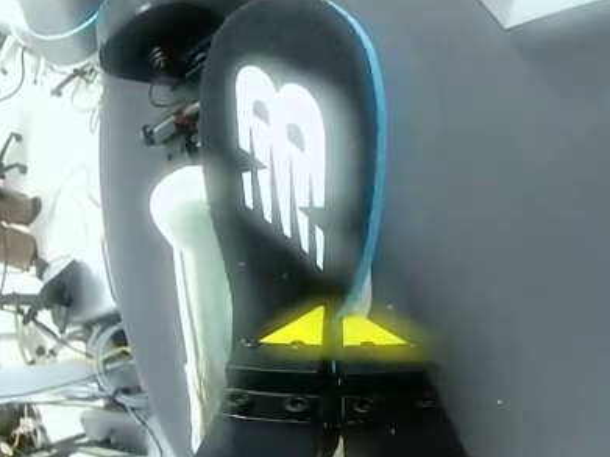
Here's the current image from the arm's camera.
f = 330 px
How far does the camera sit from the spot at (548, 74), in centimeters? Its depth is about 17.5 cm.
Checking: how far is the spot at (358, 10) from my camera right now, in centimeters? Depth: 22.6 cm.
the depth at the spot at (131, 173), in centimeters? I'd say 27.7 cm.
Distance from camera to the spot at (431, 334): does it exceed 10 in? Nope
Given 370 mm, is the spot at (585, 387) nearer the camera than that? Yep
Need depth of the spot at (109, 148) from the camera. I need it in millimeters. Close to 293 mm.
